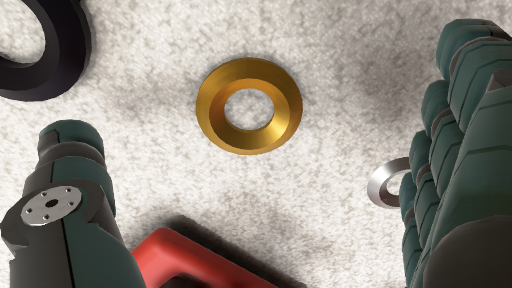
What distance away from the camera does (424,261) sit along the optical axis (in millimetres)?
80

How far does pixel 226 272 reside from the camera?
0.877 feet

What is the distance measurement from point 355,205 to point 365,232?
3.4 centimetres

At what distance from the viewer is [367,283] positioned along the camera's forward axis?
1.054ft

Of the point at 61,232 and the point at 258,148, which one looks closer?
the point at 61,232

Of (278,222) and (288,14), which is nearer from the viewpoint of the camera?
(288,14)

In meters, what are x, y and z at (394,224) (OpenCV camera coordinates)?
(0.115, 0.067, 0.277)

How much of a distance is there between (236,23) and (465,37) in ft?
0.36

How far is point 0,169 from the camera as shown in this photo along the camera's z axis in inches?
9.26

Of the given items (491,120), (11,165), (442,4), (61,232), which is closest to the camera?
(491,120)

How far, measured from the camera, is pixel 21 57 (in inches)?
7.56

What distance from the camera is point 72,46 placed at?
178 mm

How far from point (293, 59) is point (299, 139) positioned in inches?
2.24

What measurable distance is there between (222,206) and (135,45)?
0.438 ft

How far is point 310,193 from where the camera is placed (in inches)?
10.06

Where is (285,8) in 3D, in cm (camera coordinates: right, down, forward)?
(1.6, -7.4, 18.1)

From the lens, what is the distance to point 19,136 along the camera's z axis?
0.725 ft

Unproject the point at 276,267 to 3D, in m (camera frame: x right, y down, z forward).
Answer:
(0.019, 0.113, 0.304)

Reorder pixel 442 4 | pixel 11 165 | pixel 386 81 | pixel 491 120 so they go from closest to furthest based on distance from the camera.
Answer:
pixel 491 120
pixel 442 4
pixel 386 81
pixel 11 165

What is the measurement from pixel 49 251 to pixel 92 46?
0.437 ft

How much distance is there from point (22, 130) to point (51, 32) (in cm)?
8.2

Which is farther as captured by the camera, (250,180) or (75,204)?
(250,180)

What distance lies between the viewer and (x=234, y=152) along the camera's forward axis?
22.6 centimetres
